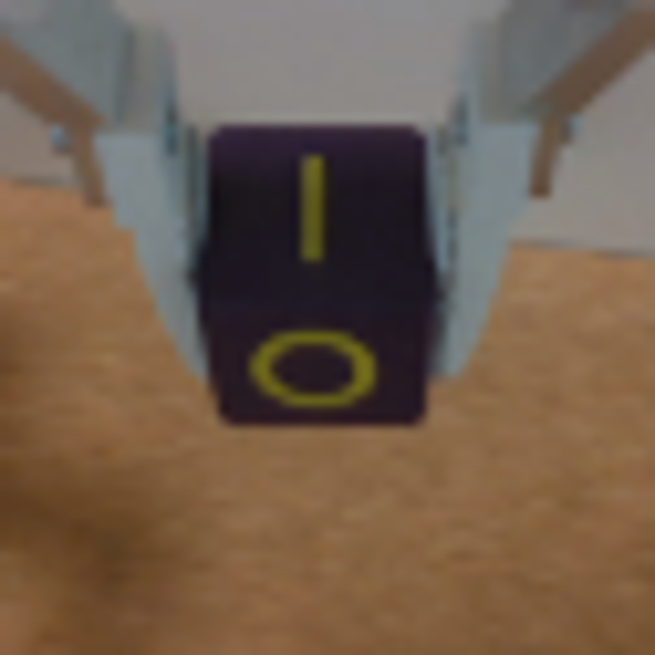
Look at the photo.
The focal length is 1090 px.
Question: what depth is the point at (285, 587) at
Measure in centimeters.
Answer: 38.3 centimeters.

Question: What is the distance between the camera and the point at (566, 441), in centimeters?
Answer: 40.9 centimeters.

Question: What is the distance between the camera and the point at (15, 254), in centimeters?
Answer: 47.2 centimeters.

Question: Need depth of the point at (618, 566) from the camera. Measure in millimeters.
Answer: 383 millimeters.

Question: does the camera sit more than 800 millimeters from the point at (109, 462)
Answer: No.

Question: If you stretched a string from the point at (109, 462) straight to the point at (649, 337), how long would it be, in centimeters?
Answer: 21.6 centimeters.

